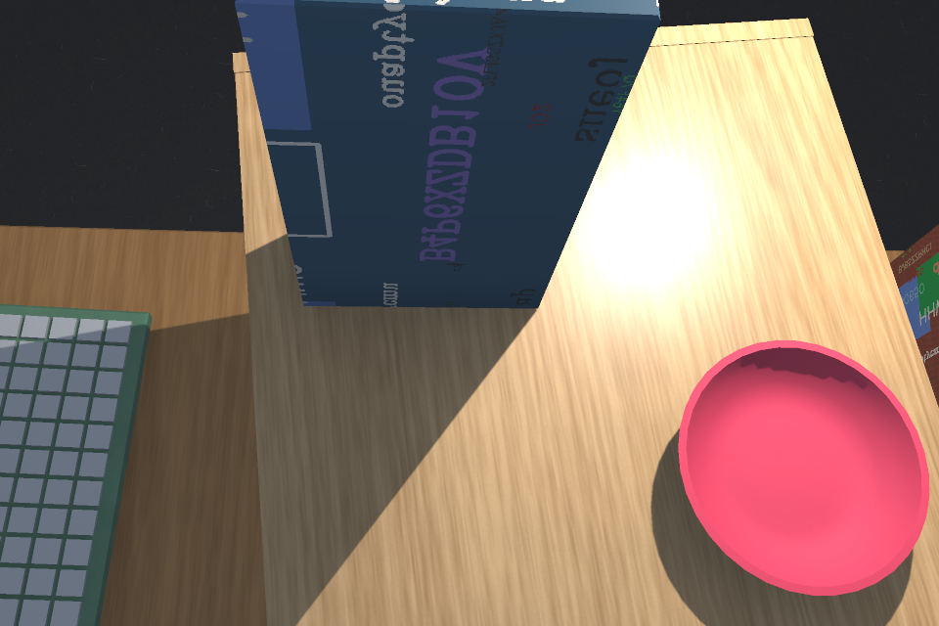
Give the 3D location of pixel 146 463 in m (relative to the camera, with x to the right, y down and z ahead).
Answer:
(-0.223, 0.104, 0.616)

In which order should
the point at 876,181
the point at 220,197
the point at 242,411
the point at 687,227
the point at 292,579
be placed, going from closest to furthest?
the point at 292,579, the point at 687,227, the point at 242,411, the point at 220,197, the point at 876,181

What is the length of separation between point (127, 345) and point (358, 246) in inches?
15.25

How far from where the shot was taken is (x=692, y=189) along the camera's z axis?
389 mm

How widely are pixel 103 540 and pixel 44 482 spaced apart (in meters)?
0.06

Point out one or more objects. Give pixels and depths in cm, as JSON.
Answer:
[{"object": "box", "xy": [437, 138], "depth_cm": 24.3}]

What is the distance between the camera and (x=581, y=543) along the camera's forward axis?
1.079 ft

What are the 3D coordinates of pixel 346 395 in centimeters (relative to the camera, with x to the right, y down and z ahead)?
(-4.7, 3.2, 34.2)

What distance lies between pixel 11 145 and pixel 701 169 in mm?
1370

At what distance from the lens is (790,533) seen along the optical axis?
0.33 meters

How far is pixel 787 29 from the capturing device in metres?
0.43

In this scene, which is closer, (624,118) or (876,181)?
(624,118)

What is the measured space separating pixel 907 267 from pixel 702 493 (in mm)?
414

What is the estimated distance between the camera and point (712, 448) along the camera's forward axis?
34.2 centimetres

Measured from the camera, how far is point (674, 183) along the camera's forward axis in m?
0.39

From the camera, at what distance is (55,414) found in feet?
1.99

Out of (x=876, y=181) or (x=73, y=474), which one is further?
(x=876, y=181)

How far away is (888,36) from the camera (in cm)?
169.4
